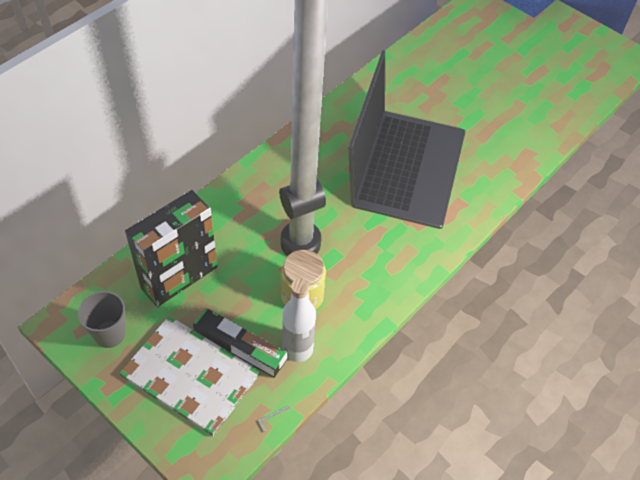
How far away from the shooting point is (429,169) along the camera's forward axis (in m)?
1.815

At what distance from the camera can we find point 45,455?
2.034 meters

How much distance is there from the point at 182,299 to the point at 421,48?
0.941 m

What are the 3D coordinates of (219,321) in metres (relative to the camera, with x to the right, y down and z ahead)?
(-0.195, 0.158, 1.542)

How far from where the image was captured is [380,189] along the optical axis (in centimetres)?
177.4

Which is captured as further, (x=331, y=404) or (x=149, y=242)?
(x=331, y=404)

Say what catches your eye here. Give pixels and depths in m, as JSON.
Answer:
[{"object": "box", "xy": [173, 247], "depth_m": 1.488}, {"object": "book", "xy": [190, 375], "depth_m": 1.498}]

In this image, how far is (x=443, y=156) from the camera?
183.9 centimetres

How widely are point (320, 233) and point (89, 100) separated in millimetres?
541

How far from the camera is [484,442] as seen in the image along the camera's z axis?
2.102 m

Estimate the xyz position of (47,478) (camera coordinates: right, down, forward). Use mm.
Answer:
(-686, 600, 2001)

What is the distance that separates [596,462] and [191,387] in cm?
117.6

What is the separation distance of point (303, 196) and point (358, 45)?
94.1cm

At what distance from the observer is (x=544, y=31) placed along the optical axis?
83.65 inches

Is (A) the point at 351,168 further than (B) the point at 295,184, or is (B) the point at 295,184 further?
(A) the point at 351,168

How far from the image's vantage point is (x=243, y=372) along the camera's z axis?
1506mm

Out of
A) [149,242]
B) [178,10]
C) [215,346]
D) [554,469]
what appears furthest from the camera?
[554,469]

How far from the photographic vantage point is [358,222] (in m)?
1.736
